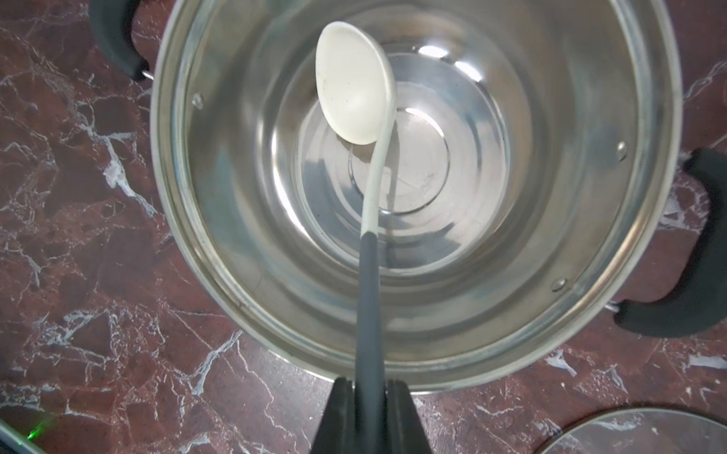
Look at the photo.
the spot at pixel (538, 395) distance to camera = 25.2 cm
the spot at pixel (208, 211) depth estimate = 18.1 cm
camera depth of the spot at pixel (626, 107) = 15.1 cm
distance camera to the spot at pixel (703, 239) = 13.3 cm
